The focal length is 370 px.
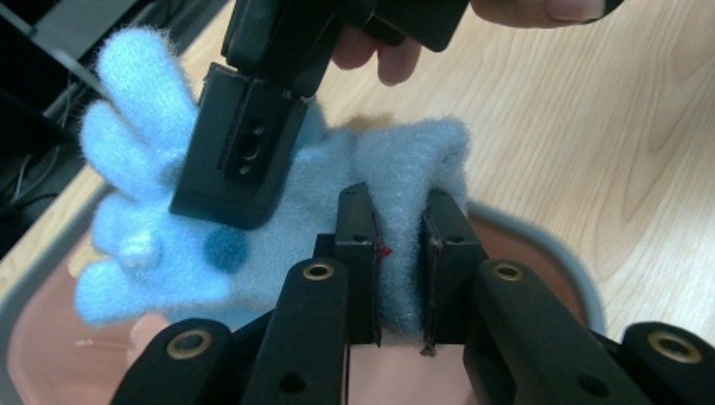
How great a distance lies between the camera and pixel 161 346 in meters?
0.055

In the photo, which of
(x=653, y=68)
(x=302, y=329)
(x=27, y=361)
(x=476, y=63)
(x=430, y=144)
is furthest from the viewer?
(x=476, y=63)

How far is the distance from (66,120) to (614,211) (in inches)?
80.95

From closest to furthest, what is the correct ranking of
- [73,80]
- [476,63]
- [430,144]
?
[430,144]
[476,63]
[73,80]

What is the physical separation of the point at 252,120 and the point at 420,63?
0.264 metres

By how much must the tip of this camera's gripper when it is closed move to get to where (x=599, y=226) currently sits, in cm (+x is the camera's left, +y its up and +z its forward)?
(-13.2, -0.7, 10.0)

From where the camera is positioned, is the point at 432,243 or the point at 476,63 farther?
the point at 476,63

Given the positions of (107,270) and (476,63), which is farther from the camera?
(476,63)

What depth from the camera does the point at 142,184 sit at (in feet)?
0.333

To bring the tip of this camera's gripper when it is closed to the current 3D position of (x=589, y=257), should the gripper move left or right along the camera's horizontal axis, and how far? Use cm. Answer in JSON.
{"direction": "right", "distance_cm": 12.3}

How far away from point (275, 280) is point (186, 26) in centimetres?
197.4

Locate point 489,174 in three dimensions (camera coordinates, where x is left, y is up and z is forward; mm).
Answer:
(-90, 19, 250)

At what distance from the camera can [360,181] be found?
0.103 meters

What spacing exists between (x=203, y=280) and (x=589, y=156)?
0.238 metres

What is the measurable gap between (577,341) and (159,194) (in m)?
0.104

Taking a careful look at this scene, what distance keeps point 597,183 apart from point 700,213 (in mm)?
51

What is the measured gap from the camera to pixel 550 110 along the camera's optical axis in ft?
0.844

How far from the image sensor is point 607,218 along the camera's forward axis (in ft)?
0.702

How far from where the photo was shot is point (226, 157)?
0.091 metres

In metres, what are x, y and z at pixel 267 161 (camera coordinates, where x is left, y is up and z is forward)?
(0.023, 0.011, 0.094)

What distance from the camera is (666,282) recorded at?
0.191 meters

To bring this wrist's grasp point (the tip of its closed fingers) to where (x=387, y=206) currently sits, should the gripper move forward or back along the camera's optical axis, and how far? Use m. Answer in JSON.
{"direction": "back", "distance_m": 0.024}

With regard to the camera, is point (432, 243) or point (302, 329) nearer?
point (302, 329)

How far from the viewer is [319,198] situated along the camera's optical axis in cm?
11.2

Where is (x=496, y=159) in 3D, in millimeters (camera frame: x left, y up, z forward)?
(-96, 30, 253)

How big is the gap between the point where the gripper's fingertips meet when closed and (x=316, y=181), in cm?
2.6

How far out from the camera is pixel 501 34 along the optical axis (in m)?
0.302
